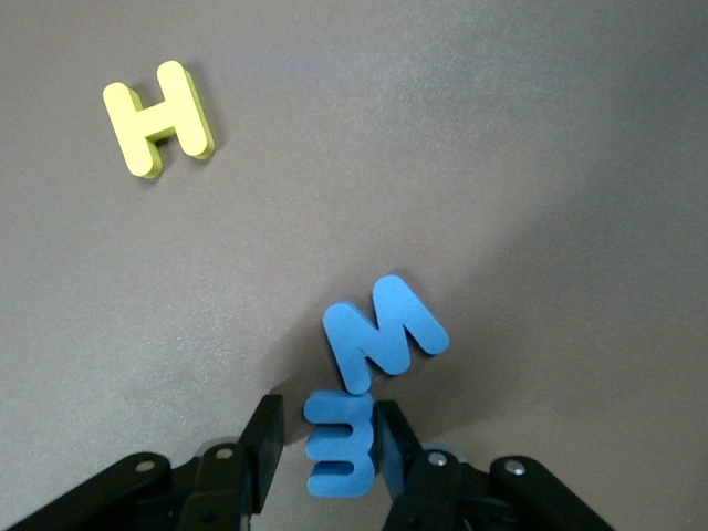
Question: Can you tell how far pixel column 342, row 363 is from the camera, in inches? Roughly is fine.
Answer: 6 inches

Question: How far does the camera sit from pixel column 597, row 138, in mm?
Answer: 139 millimetres

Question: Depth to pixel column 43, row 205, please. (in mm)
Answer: 155 millimetres

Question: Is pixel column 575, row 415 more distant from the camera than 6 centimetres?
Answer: yes

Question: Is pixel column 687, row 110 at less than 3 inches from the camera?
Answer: no

